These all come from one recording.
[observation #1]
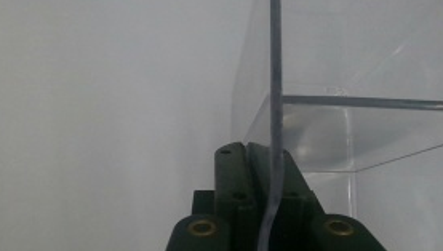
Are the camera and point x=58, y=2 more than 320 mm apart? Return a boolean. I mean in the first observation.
false
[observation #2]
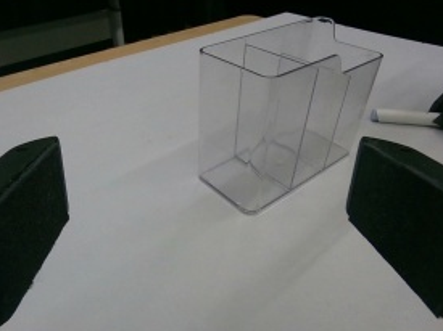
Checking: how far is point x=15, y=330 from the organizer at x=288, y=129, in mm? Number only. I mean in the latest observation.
196
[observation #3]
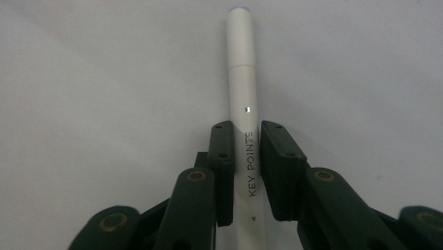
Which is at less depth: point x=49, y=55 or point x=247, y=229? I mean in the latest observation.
point x=247, y=229
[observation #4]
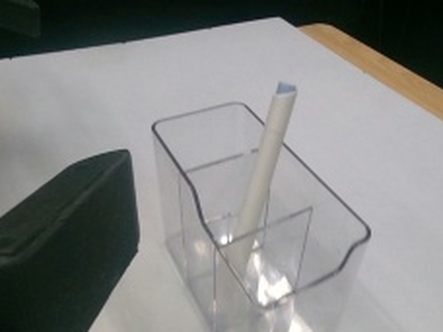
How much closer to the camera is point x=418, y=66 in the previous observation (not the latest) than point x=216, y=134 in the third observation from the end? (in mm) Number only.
126
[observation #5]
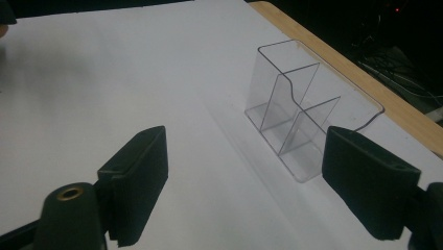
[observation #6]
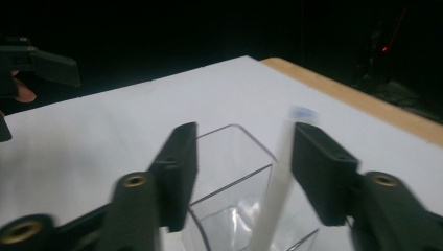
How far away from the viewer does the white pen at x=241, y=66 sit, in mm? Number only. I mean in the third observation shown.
102
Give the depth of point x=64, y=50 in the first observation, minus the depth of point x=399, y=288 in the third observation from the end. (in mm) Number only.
-87
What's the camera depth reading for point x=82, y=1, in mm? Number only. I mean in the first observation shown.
214
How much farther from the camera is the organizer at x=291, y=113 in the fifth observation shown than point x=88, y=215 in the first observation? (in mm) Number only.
59
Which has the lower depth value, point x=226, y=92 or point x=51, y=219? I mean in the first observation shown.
point x=51, y=219
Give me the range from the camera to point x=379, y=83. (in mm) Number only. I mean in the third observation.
118
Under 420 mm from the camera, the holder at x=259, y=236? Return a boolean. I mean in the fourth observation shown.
true
